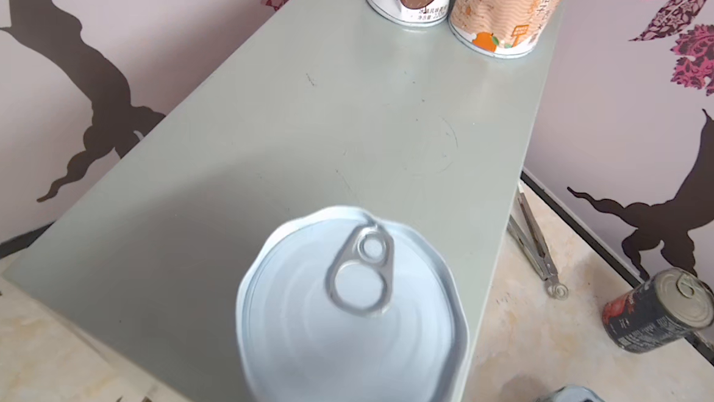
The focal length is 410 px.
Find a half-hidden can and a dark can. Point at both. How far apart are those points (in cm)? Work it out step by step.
Half-hidden can: at (350, 320), depth ≈ 13.0 cm
Dark can: at (667, 308), depth ≈ 50.0 cm
Difference across the image ≈ 41.5 cm
Depth difference = 50.0 − 13.0 = 37.0 cm
Straight-line distance = √(difference across the image² + depth difference²) = √(41.5² + 37.0²) = 55.6 cm
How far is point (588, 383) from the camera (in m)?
0.55
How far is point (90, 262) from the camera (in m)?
0.20
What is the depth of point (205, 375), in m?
0.17
